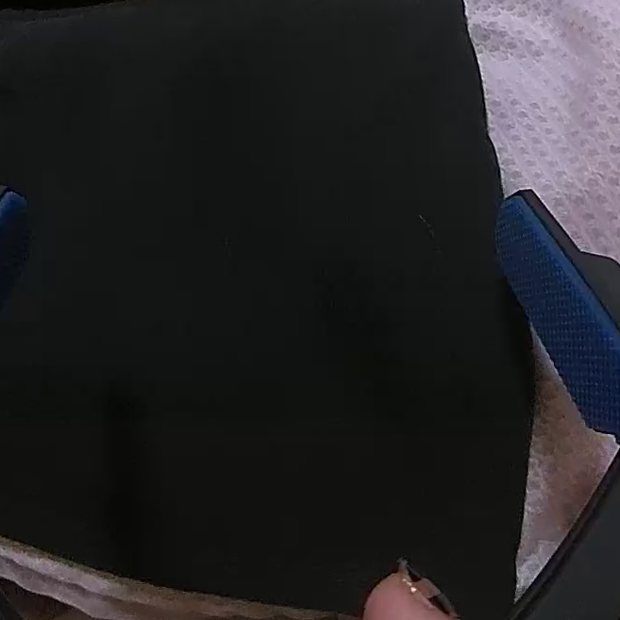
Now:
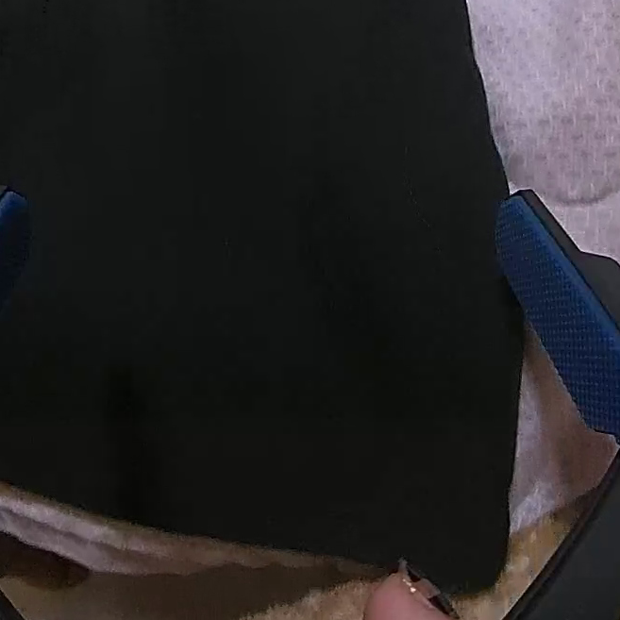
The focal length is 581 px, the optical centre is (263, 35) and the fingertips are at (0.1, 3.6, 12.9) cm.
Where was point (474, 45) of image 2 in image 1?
[488, 120]
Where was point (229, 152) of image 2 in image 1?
[242, 223]
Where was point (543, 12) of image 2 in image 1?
[555, 85]
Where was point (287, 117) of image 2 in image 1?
[301, 190]
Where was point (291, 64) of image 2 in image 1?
[305, 136]
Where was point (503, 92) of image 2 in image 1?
[517, 169]
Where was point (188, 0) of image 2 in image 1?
[199, 63]
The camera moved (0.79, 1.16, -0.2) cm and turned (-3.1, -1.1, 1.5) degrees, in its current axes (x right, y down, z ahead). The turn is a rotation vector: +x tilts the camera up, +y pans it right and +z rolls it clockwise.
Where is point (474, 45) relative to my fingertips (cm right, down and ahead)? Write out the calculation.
Same point in image 1: (488, 120)
Lens distortion: too large to triangulate
Depth by eye: about 16.5 cm
Right of the camera: about 6.3 cm
Down from the camera: about 0.3 cm
From the fingertips = (right, down, depth) - fingertips = (6.3, 0.3, 16.5) - (0.1, 3.6, 12.9) = (6.2, -3.3, 3.6) cm
Is that point where the fingertips would close? no
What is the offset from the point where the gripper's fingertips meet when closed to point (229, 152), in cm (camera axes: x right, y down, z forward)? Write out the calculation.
Same point in image 1: (242, 223)
Lens distortion: too large to triangulate
Depth by eye: about 15.6 cm
Right of the camera = (x - centre x) * depth / focal length = (229 - 263) * 15.6 / 581 = -0.9 cm
Down from the camera = (y - centre y) * depth / focal length = (152 - 35) * 15.6 / 581 = 3.1 cm
From the fingertips = (right, down, depth) - fingertips = (-0.9, 3.1, 15.6) - (0.1, 3.6, 12.9) = (-1.0, -0.5, 2.7) cm
Is that point where the fingertips would close? no
